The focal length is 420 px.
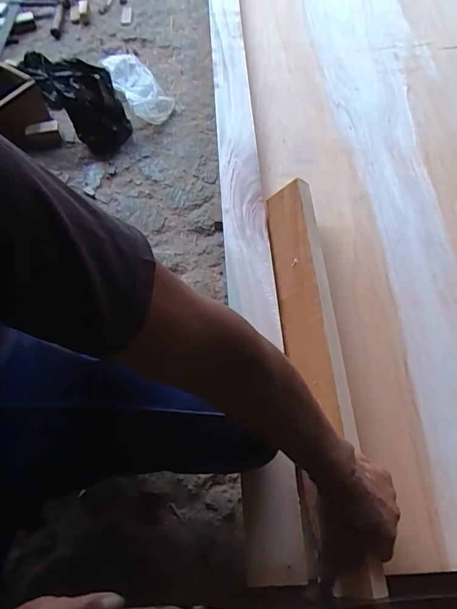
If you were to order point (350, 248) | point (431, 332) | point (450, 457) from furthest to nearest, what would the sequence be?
point (350, 248)
point (431, 332)
point (450, 457)

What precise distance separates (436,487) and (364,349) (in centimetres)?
20.9

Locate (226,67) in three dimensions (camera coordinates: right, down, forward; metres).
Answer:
(-0.003, -0.529, 0.944)

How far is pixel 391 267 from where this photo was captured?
0.708m

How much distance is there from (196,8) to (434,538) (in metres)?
1.333

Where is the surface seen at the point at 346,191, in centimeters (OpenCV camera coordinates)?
(22.0, -21.0, 78.8)

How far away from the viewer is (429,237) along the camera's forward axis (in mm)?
737

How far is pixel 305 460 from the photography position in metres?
0.424

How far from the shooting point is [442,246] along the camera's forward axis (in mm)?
732

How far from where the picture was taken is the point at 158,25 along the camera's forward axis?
117.3cm

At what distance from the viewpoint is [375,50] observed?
0.998 meters

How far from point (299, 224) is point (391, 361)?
0.843 feet

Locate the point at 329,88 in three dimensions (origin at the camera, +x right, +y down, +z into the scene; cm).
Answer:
(22.6, -48.5, 95.2)

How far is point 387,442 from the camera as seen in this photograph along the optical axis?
1.921ft

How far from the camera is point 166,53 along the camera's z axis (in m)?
1.124

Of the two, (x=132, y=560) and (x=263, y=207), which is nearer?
(x=132, y=560)

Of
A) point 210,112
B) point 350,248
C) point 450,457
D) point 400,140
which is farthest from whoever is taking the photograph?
point 210,112

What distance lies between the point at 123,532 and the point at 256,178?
62.1cm

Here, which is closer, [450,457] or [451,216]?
[450,457]

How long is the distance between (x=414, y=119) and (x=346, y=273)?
1.346ft

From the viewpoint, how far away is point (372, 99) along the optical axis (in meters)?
0.935

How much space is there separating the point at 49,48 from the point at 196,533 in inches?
49.41

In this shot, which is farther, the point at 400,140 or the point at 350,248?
the point at 400,140
